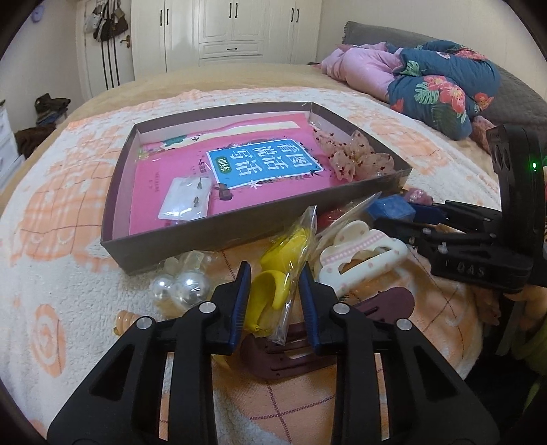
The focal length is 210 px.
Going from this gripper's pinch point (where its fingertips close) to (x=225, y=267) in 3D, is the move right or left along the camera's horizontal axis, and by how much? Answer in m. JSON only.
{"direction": "left", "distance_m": 0.033}

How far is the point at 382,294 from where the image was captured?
0.378 ft

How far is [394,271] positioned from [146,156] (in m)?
0.312

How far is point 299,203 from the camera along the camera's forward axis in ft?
0.494

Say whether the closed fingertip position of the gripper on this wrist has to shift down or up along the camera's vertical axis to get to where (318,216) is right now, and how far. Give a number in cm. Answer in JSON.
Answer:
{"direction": "up", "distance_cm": 3.6}

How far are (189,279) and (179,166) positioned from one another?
17.3cm

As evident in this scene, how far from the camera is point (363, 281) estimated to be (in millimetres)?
119

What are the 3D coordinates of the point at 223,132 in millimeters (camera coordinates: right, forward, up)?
(-75, 296, 130)

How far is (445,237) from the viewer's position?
4.29 inches

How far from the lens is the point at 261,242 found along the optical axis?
16.0 cm

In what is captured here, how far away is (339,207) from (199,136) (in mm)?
226

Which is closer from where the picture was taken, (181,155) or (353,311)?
(353,311)

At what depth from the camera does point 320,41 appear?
2067 millimetres

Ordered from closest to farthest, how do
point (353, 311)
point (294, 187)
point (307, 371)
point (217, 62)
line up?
point (353, 311)
point (307, 371)
point (294, 187)
point (217, 62)

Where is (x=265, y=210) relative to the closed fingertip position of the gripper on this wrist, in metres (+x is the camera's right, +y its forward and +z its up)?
(-0.005, 0.009, 0.040)

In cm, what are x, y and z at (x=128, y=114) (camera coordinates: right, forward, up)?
(-36.0, 38.5, 25.9)

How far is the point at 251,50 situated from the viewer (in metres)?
1.984

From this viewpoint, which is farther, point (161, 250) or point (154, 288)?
point (161, 250)

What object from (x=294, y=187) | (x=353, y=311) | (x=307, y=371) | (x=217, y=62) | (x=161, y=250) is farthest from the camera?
(x=217, y=62)

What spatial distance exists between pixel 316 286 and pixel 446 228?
165 millimetres

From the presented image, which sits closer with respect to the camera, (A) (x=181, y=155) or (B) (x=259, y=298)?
(B) (x=259, y=298)

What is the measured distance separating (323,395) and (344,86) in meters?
1.063

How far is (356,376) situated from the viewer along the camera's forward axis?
42 mm

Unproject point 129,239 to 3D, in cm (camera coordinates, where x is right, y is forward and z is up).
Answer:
(-8.9, 10.8, -1.3)

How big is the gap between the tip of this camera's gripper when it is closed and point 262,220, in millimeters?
38

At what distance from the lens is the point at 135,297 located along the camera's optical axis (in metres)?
0.115

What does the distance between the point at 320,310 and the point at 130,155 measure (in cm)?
25.5
